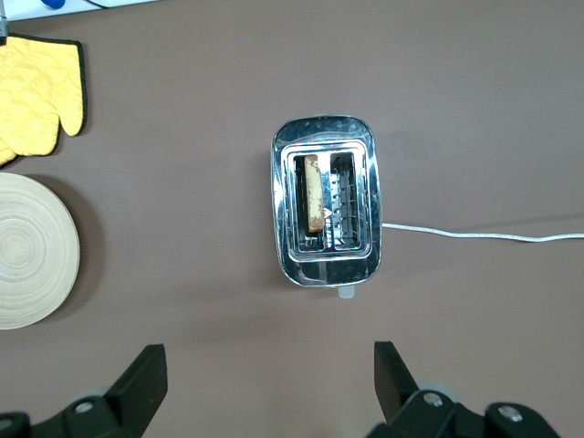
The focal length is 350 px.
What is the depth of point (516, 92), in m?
0.666
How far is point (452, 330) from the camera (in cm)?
68.9
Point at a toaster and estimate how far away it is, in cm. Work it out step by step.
Location: (325, 182)
Opposite edges: (323, 115), (330, 285)
Apparent size = sqrt((330 - 323)**2 + (285 - 115)**2) = 170 px
True size ~ 24.5 cm
Distance = focal length * true size / apparent size = 350 * 24.5 / 170 = 50.4 cm
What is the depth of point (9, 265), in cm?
69.8
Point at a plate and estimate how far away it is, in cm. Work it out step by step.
Location: (39, 239)
Opposite edges: (40, 183), (40, 319)
Apparent size = 319 - 183 = 136 px
True size ~ 26.6 cm
Distance = focal length * true size / apparent size = 350 * 26.6 / 136 = 68.5 cm
